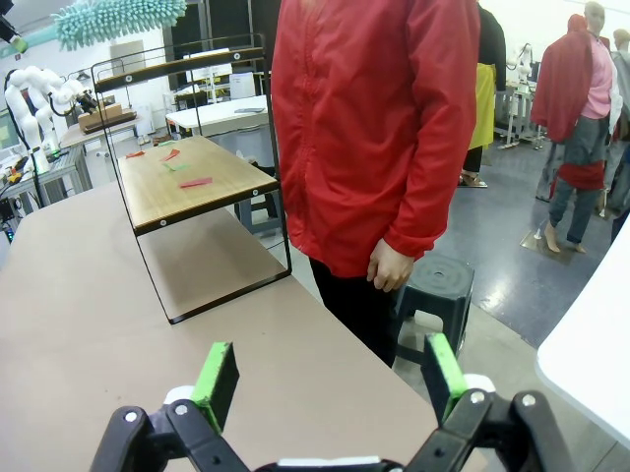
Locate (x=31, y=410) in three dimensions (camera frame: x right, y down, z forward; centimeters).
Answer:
(-38.5, 22.5, 33.0)

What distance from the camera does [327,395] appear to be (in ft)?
1.229

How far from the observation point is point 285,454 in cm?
31.3

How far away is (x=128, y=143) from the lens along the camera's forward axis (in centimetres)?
439.0

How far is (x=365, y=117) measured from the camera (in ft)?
1.804

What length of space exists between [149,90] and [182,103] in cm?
94.3

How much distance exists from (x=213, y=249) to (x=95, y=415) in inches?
14.89

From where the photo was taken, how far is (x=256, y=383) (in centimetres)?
39.4

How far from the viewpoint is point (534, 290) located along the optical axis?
172.5 centimetres

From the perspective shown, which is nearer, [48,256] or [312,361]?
[312,361]

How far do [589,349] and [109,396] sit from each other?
2.111ft

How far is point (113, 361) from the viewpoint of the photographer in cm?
41.9

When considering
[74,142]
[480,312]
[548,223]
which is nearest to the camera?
[480,312]

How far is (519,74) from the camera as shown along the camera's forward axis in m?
3.797

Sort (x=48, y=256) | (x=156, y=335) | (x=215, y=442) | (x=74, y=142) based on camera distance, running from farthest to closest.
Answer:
(x=74, y=142) > (x=48, y=256) > (x=156, y=335) > (x=215, y=442)

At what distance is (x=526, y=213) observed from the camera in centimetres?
248.3

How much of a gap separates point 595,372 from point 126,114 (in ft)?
8.581

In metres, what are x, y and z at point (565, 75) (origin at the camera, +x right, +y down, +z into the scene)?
(1.408, -0.954, 1.469)

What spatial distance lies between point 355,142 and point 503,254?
1881mm

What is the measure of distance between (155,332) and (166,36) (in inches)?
255.37

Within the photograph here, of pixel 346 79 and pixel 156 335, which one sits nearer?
pixel 156 335

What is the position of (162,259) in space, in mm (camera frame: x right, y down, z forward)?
(-288, 27, 631)

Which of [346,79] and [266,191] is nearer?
[266,191]
